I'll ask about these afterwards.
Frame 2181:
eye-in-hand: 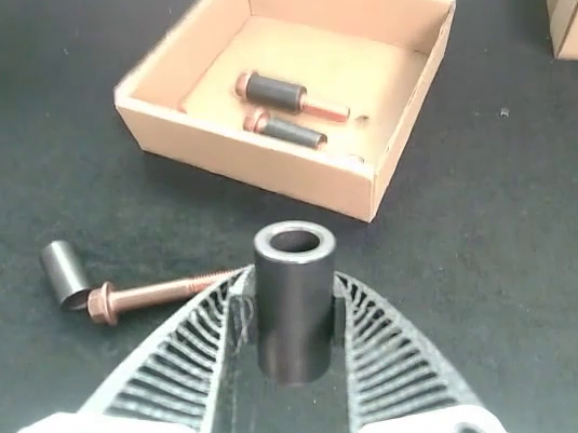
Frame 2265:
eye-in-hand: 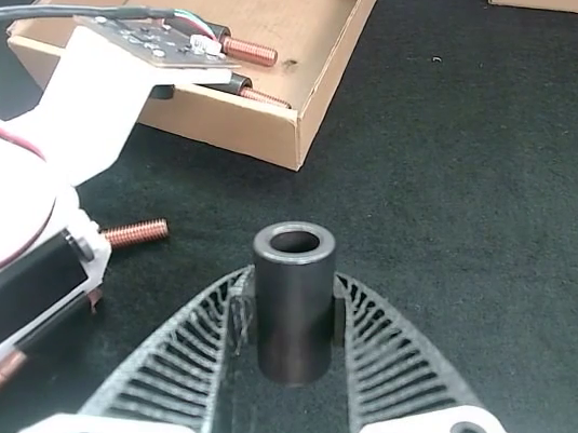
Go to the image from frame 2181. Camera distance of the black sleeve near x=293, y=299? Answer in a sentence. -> Its depth is about 11.5 centimeters.
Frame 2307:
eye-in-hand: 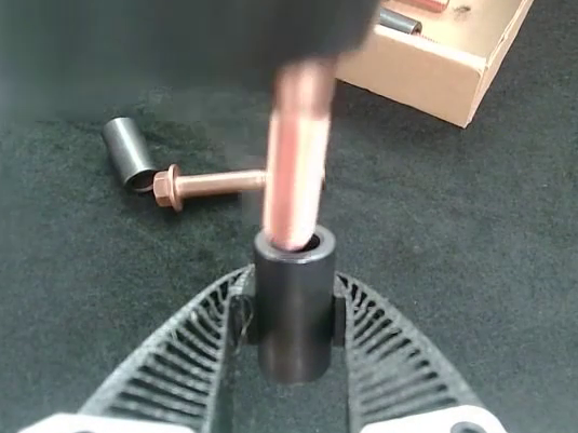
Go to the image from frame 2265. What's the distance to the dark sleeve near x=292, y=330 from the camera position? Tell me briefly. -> Roughly 11.9 centimeters from the viewpoint.
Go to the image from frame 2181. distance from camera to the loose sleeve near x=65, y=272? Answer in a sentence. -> The loose sleeve near x=65, y=272 sits about 25.0 centimeters away.
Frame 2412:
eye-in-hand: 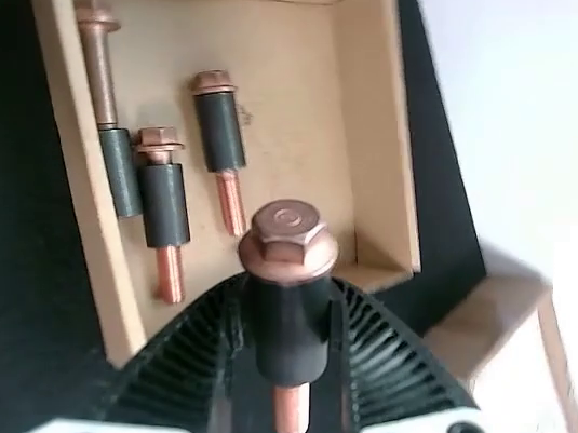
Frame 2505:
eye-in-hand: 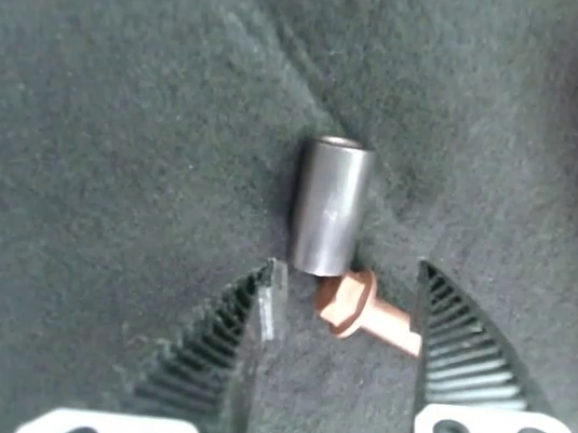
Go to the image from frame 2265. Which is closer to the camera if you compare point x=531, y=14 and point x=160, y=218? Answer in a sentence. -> Point x=160, y=218 is the nearer one.
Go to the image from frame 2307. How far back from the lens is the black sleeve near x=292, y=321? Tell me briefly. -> Maybe 11.7 centimeters.
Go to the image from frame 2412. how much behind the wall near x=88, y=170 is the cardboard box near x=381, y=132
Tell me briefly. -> 9.6 centimeters, approximately.
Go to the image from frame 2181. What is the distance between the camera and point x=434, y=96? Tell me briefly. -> 31.8 centimeters or so.
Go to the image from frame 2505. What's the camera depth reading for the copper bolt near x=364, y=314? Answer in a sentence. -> The camera is 14.6 centimeters from the copper bolt near x=364, y=314.
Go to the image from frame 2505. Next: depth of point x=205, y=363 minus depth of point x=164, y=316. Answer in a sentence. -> I'd say -6.4 centimeters.
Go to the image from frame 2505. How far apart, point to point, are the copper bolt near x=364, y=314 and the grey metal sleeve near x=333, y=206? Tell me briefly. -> Just about 3.5 centimeters.
